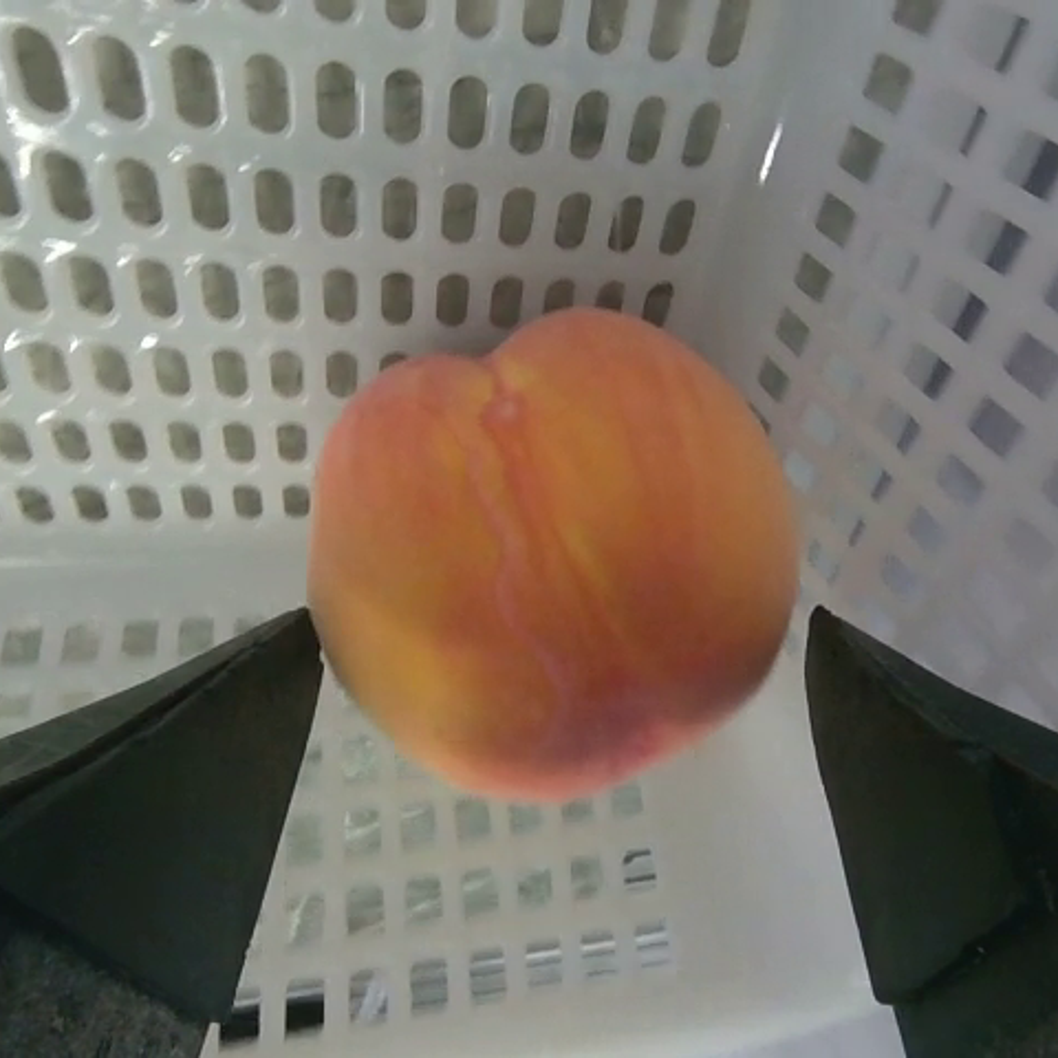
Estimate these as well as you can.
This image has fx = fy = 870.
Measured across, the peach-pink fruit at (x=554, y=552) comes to seven centimetres.
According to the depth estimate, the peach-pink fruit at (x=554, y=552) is eleven centimetres from the camera.
